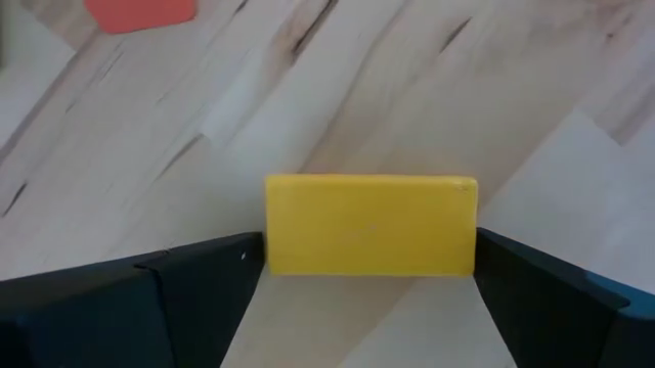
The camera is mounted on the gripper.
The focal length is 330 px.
[request] Quick sanity check: is the yellow block closer than 2 inches to the end effector tips? Yes or no?
[reply] yes
